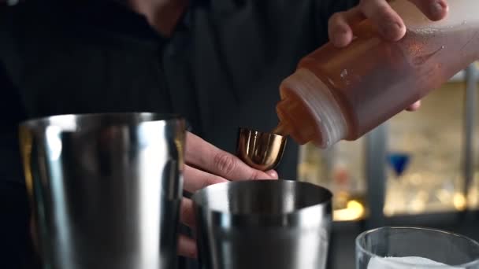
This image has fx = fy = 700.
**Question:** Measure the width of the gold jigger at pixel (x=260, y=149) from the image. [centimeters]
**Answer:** Roughly 3.9 cm.

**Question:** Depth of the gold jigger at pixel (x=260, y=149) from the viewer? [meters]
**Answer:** Depth: 0.583 m.

